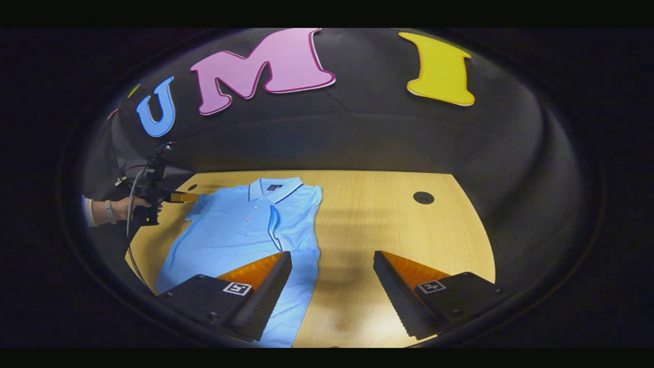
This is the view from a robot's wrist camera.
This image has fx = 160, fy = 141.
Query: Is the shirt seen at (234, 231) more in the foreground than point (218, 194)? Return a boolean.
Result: true
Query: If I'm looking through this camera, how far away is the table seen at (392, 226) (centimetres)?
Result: Maybe 30.3 centimetres.
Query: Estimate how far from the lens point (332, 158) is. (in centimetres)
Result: The camera is 47.5 centimetres from point (332, 158).
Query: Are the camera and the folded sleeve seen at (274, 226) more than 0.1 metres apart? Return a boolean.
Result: true
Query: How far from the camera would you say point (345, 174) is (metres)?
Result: 0.488 metres, roughly.
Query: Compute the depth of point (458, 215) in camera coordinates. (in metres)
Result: Point (458, 215) sits about 0.289 metres away.
